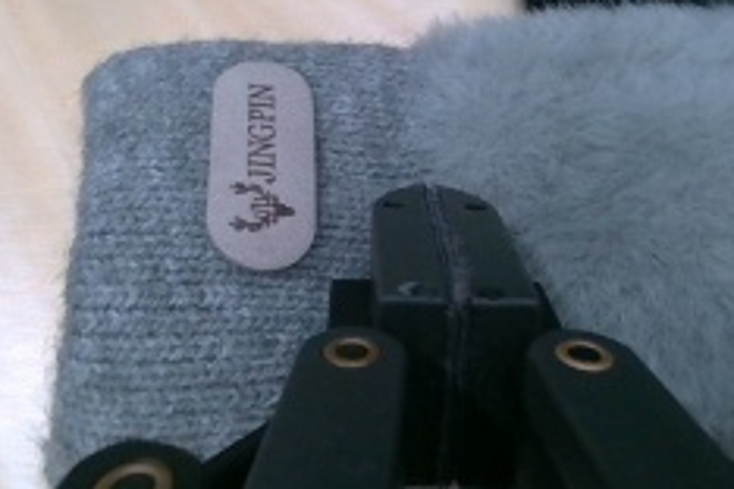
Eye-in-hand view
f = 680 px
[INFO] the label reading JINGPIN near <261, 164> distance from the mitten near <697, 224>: 0.074 meters
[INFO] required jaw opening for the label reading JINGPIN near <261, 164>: 0.021 meters
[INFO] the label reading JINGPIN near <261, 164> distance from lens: 0.123 meters
